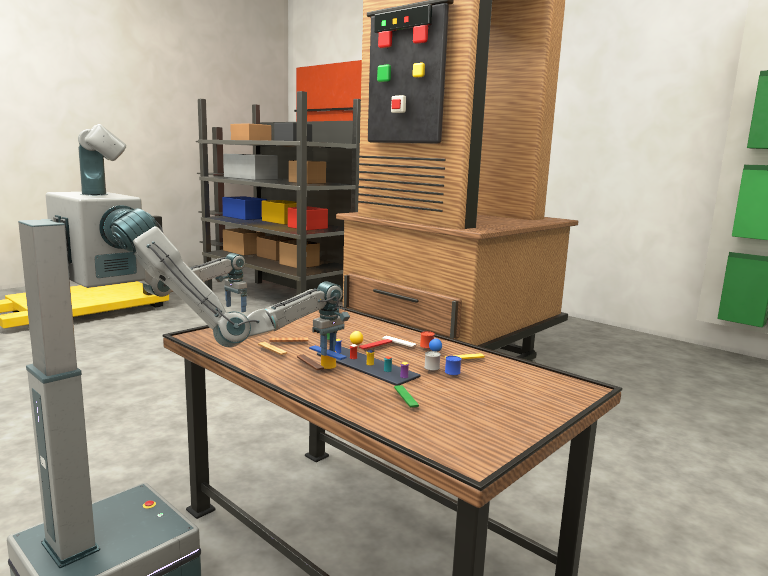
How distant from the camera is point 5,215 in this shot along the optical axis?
250.38 inches

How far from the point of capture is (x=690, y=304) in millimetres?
5357

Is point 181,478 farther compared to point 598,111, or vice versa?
point 598,111

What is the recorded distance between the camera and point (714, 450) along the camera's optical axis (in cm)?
336.8

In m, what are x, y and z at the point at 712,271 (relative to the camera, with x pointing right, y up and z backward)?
(2.822, 0.142, -4.923)

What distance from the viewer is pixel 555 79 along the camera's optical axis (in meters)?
4.024

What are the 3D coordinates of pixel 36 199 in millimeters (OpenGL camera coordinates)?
(-3975, 1012, -6555)

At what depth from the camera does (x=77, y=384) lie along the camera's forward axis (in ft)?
6.007

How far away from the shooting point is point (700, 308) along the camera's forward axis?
5.029 meters

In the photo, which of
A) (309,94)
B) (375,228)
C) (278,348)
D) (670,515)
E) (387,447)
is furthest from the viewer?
(309,94)

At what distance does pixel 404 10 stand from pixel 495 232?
1414mm

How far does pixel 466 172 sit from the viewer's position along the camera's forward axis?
3408 mm

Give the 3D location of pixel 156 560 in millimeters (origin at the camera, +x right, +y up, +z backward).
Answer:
(-794, -951, -1999)

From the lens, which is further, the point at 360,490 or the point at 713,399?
the point at 713,399

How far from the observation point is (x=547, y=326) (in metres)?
4.202

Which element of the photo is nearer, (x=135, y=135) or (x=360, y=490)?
(x=360, y=490)

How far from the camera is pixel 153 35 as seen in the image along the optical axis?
23.573 feet

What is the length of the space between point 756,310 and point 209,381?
14.152 feet

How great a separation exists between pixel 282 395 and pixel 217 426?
1754 millimetres

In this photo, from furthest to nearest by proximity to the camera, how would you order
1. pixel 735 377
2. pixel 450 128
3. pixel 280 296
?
pixel 280 296
pixel 735 377
pixel 450 128

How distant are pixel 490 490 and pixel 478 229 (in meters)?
2.282

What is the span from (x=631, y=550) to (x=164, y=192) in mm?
6973

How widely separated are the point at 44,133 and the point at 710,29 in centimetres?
685.8
